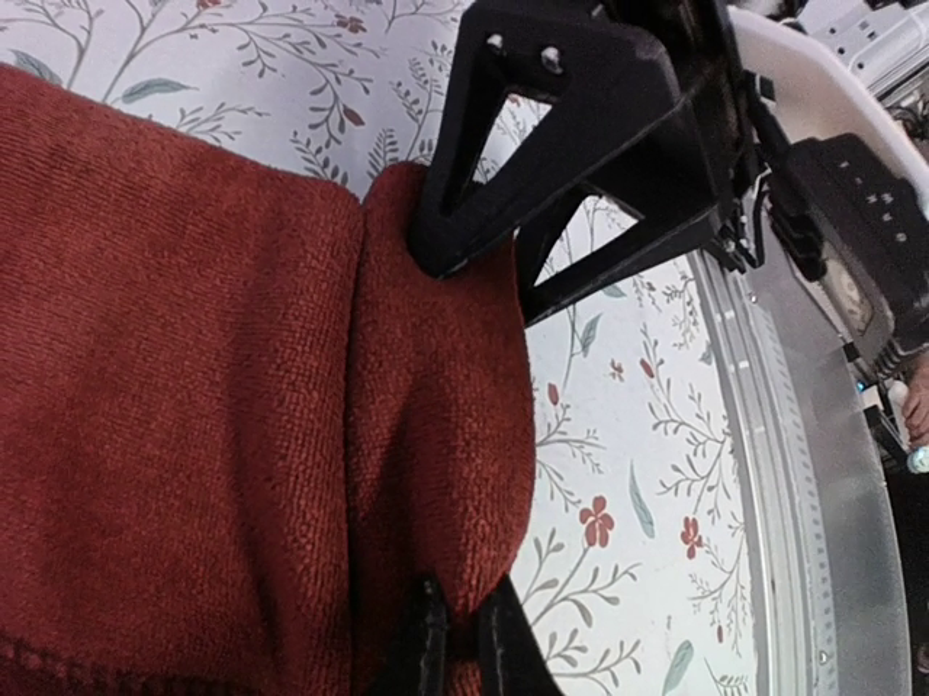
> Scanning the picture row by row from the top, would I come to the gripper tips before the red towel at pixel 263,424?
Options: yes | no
no
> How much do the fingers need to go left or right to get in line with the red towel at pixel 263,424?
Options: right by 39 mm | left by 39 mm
left by 39 mm
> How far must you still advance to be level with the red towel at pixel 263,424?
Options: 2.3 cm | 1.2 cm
1.2 cm
